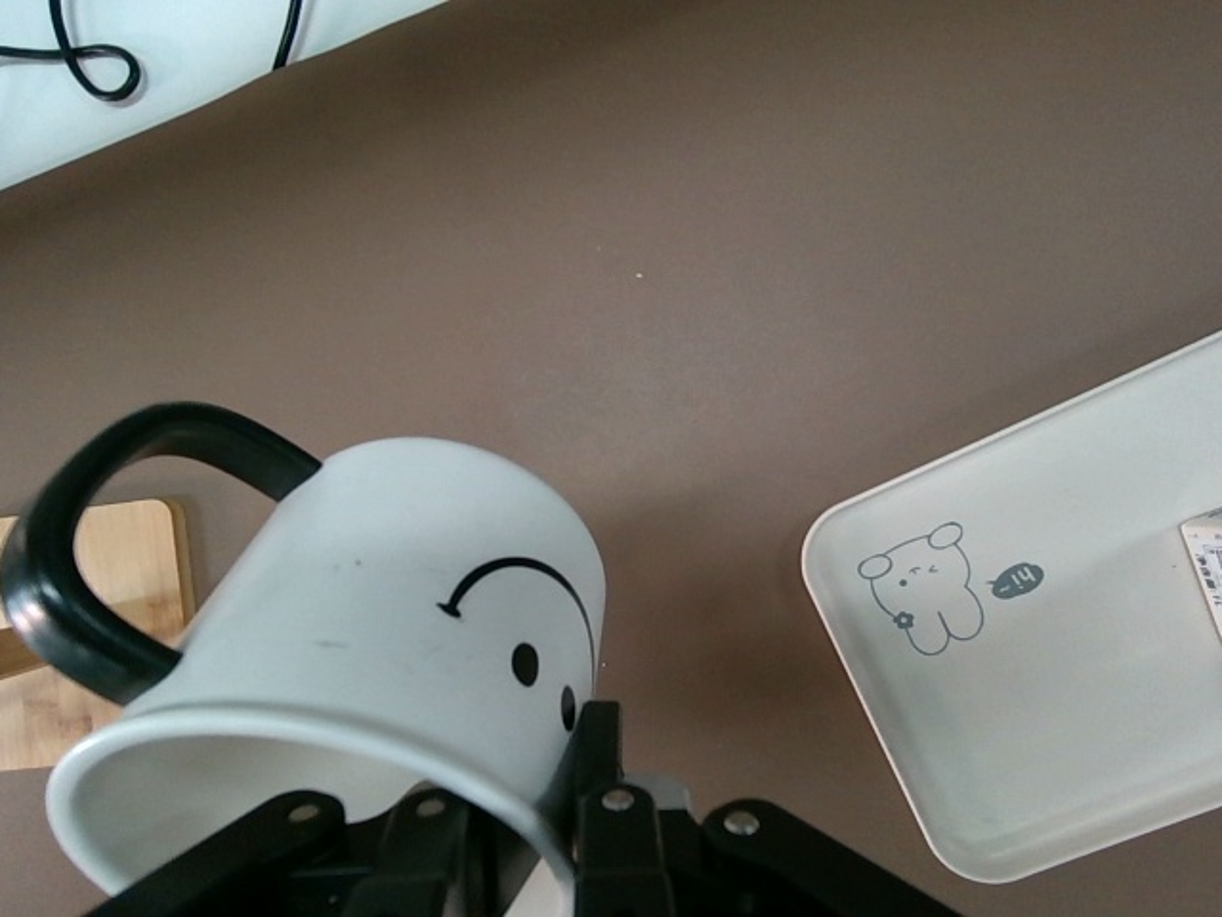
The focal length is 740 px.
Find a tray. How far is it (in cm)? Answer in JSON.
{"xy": [1068, 688], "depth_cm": 39.1}
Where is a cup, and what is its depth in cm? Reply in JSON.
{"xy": [382, 595], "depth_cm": 13.0}
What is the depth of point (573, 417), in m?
0.428
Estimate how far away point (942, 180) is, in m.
0.400
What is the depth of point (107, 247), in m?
0.469
